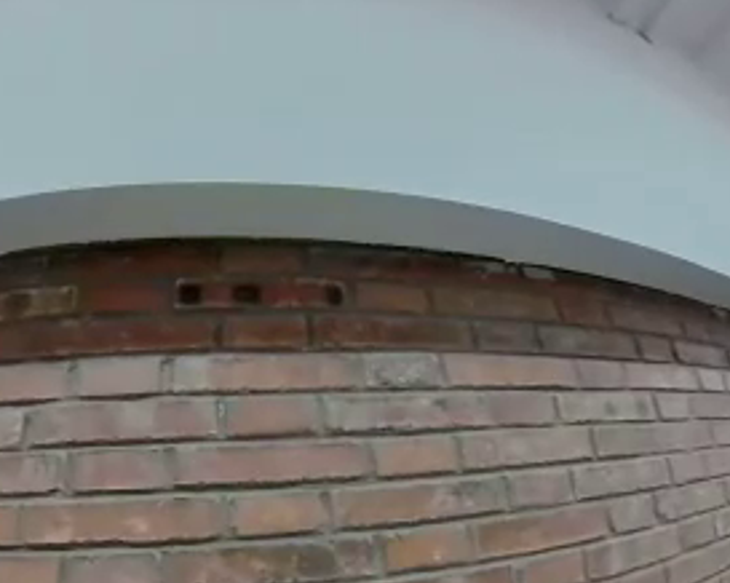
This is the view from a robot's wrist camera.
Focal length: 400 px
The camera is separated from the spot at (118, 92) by 20 in.
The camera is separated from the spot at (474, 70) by 30 in.
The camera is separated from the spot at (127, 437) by 16 in.
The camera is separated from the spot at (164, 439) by 16 in.
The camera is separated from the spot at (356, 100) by 24 in.
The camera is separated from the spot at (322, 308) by 22 in.
